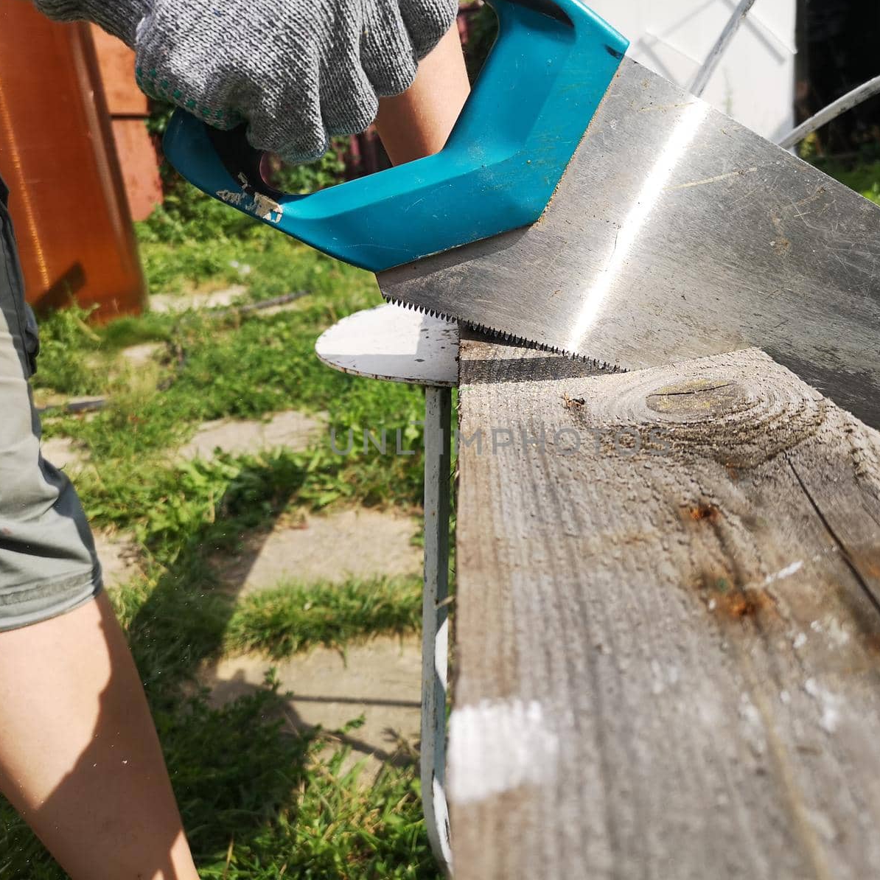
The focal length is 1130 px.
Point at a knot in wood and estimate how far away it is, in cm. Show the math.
Position in the image: (732, 408)
Opposite edges: (643, 404), (825, 416)
Apparent size = √((825 - 643)² + (416 - 404)²) = 182 px
Physical size ≈ 5.5 cm
Depth = focal length × physical size / apparent size = 1130 × 5.5 / 182 = 34.1 cm
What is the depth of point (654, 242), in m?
0.403
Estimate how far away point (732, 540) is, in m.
0.281
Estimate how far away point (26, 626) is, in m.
0.385
